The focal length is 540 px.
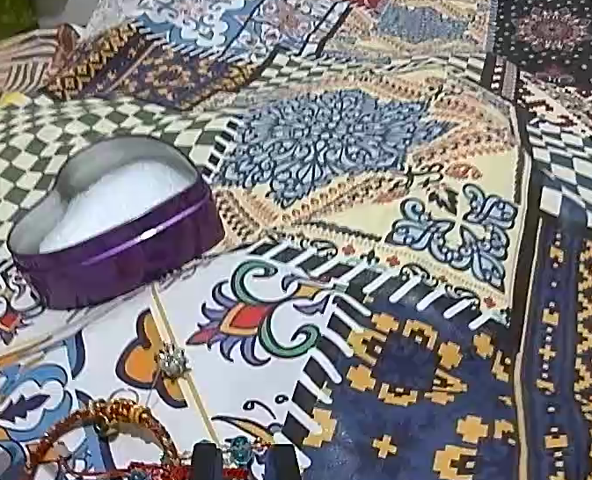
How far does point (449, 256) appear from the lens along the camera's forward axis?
0.208 metres

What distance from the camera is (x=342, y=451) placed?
0.450 feet

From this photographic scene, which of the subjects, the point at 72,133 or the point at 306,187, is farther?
the point at 72,133

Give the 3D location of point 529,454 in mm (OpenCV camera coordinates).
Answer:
(68, 58, 135)

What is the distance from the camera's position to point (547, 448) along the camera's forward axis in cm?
13.9

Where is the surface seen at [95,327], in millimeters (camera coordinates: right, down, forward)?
(-73, 31, 186)

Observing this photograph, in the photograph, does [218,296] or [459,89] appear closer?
[218,296]

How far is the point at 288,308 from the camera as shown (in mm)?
182

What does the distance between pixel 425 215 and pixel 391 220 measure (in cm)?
1.5

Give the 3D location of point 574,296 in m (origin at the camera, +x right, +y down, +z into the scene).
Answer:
(0.119, 0.020, 0.209)

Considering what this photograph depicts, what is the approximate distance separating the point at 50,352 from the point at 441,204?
16.5 centimetres

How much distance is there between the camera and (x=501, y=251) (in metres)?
0.216

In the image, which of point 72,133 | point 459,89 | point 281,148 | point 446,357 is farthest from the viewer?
point 72,133

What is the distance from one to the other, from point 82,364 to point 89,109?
0.920 ft

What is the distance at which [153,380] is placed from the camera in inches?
6.49

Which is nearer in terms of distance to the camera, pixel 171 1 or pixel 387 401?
pixel 387 401

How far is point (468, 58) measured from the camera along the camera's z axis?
0.419 metres

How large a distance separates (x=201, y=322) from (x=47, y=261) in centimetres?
9.0

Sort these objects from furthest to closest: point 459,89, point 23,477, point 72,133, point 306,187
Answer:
point 72,133, point 459,89, point 306,187, point 23,477

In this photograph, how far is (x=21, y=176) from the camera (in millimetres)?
335

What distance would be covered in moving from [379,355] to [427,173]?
0.104m

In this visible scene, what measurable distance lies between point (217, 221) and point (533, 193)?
0.151 metres

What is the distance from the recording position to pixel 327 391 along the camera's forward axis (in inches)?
6.04
